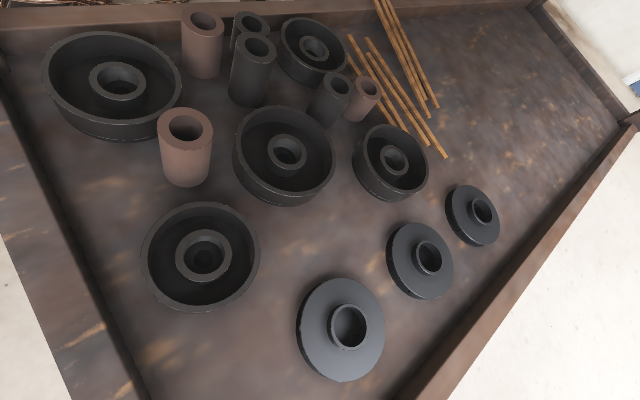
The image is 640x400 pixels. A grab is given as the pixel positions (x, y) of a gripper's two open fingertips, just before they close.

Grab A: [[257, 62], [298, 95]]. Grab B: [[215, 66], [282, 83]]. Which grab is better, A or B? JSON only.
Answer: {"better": "B", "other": "finger_hits_object"}

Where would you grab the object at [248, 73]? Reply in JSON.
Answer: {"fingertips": [[222, 59], [278, 80]]}

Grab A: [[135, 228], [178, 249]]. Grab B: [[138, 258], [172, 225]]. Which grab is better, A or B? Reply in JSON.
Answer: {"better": "A", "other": "too_narrow"}

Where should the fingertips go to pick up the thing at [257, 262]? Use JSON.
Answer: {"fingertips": [[215, 246], [257, 317]]}

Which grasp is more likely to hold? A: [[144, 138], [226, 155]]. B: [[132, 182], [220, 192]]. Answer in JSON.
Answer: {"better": "A", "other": "misses"}

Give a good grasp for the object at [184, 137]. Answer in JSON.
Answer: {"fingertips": [[145, 146], [224, 151]]}

